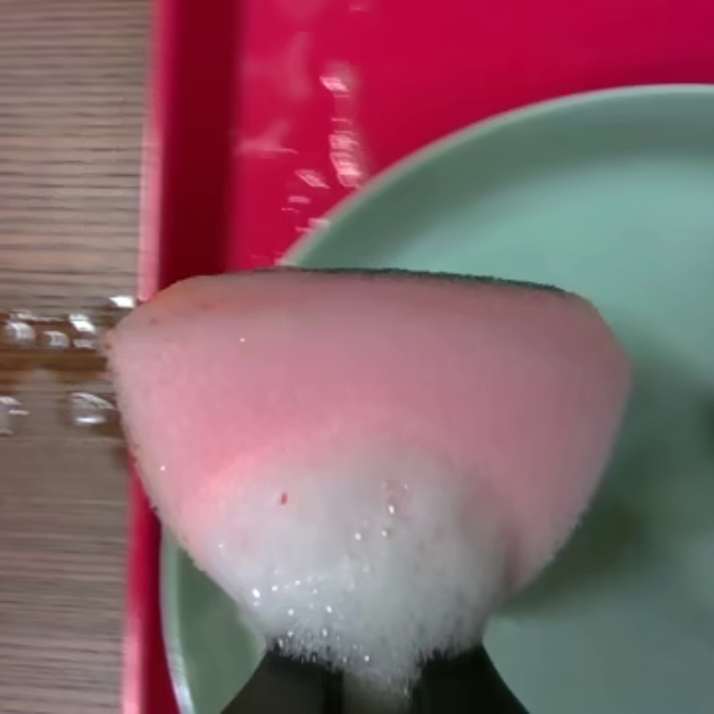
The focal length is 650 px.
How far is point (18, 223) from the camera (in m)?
0.156
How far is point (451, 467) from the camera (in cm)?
7.5
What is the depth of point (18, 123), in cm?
15.5
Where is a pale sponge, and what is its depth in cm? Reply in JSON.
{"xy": [369, 413], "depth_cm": 7.5}
